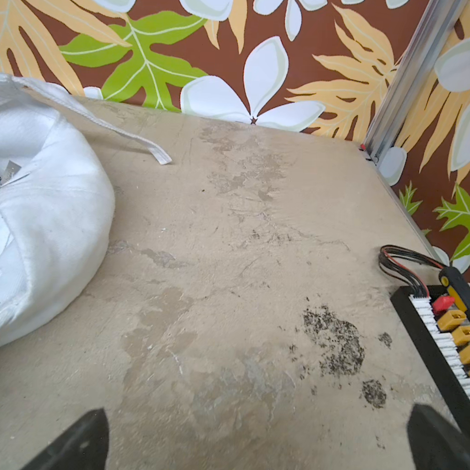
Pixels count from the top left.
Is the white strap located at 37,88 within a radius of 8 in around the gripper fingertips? No
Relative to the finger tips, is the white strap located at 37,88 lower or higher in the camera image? Higher
